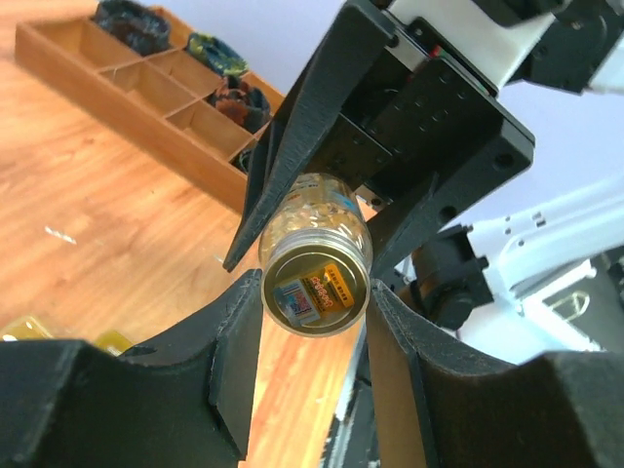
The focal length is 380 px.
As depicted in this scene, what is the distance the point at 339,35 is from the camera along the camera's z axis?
0.143 meters

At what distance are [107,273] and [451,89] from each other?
1.007 ft

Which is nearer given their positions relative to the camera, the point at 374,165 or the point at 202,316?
the point at 202,316

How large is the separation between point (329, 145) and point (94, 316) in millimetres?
236

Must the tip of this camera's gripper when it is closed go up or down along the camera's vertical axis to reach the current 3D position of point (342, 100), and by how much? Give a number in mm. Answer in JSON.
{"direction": "up", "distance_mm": 74}

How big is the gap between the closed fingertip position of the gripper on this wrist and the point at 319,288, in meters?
0.014

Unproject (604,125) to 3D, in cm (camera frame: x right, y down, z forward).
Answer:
(43.7, -17.1, 57.3)

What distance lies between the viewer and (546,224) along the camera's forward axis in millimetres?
357

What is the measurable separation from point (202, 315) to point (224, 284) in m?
0.296

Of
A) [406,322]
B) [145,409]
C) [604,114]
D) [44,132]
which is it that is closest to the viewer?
[145,409]

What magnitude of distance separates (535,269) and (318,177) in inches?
11.26

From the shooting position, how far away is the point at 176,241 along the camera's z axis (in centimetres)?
39.0

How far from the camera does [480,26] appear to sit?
0.151 metres

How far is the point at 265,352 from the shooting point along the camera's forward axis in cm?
36.3

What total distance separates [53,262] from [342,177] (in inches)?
10.02

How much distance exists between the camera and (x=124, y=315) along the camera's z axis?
1.026 ft

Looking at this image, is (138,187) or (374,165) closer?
(374,165)

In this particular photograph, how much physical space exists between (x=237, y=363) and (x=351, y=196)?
0.105 metres

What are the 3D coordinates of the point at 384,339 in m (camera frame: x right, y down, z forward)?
(0.019, 0.028, 0.106)

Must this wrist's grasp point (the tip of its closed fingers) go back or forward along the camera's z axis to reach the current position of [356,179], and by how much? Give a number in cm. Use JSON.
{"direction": "forward", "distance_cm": 6.1}

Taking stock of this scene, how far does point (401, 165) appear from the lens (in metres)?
0.195

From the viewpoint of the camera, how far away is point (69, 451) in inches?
1.59

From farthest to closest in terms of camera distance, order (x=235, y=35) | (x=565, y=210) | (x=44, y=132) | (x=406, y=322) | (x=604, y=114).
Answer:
(x=235, y=35), (x=604, y=114), (x=44, y=132), (x=565, y=210), (x=406, y=322)

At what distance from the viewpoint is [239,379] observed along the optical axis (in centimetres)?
10.5

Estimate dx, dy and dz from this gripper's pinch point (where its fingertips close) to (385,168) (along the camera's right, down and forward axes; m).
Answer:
(0.037, -0.055, 0.053)

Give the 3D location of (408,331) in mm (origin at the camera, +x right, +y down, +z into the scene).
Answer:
(22, 23, 92)

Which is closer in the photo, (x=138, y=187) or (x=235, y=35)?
(x=138, y=187)
